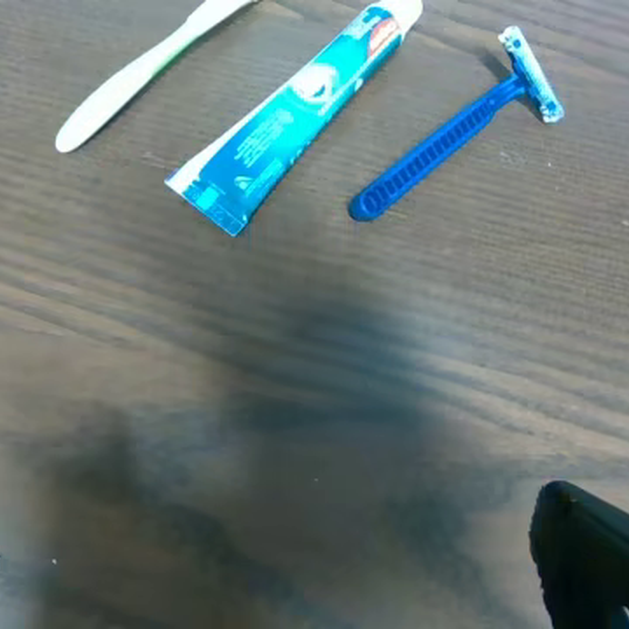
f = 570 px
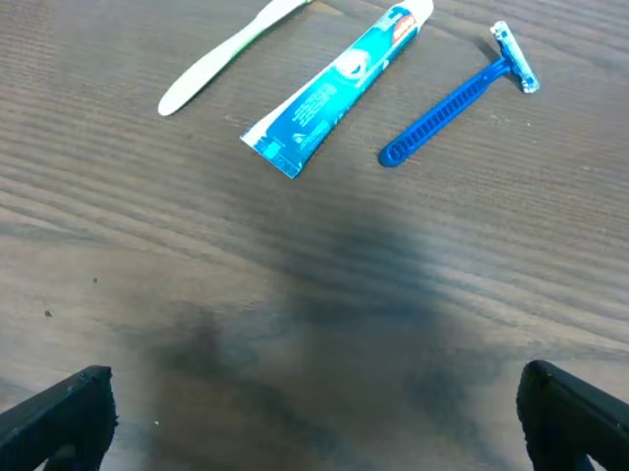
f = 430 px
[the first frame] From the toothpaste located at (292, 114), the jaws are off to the left as seen in the photo.
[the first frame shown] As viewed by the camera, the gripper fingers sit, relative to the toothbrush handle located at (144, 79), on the right.
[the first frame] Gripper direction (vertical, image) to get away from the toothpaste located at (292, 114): down.
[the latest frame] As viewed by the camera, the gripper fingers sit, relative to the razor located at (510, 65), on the left.
